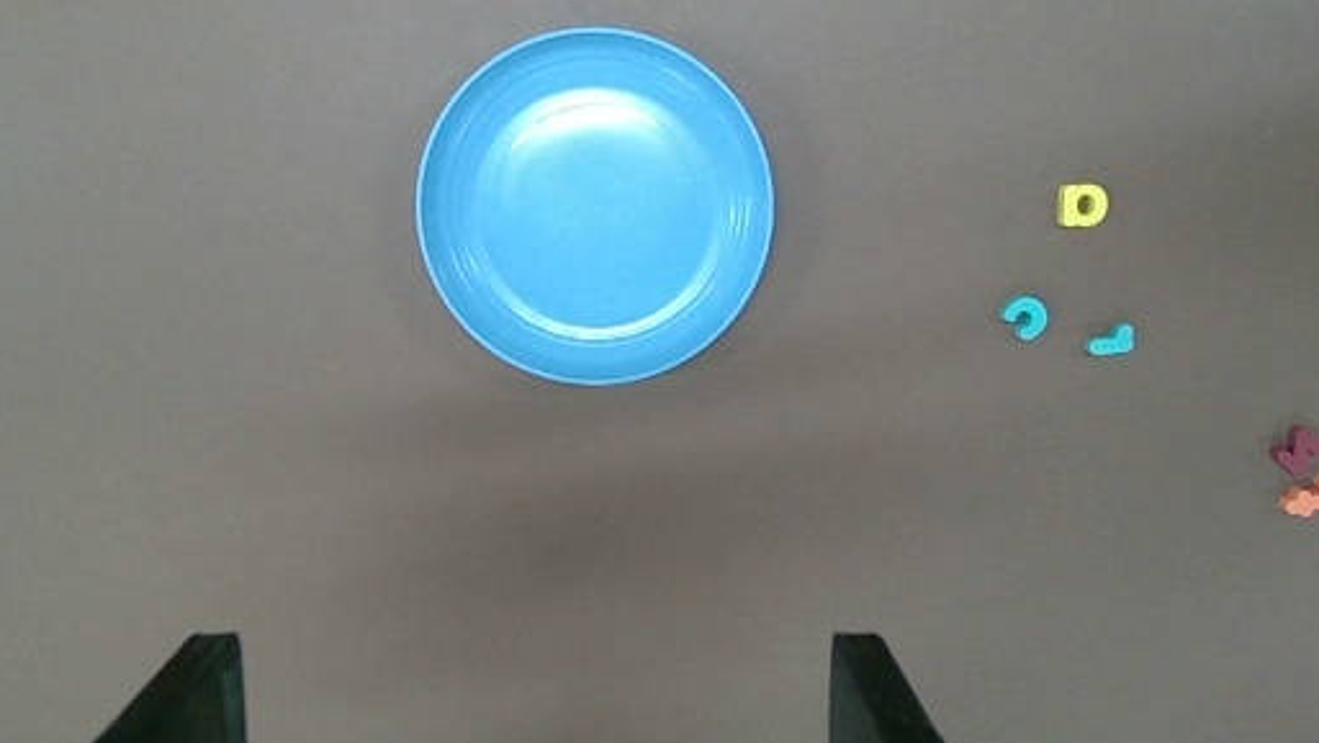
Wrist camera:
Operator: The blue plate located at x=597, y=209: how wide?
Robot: I'd estimate 7.8 inches.
